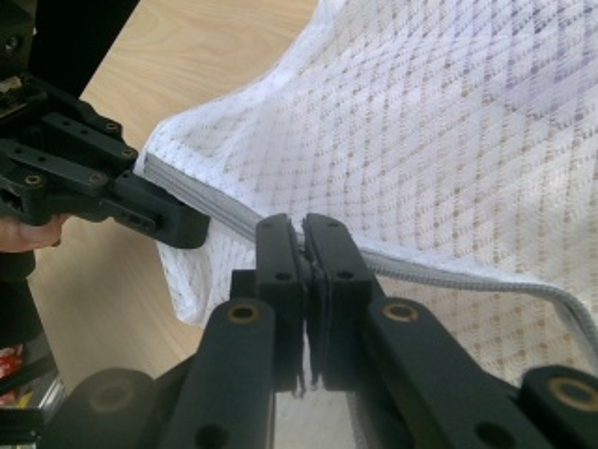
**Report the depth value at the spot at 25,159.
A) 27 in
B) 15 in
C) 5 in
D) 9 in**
C

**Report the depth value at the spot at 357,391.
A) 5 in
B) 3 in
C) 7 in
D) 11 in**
B

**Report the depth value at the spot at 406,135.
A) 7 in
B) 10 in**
A

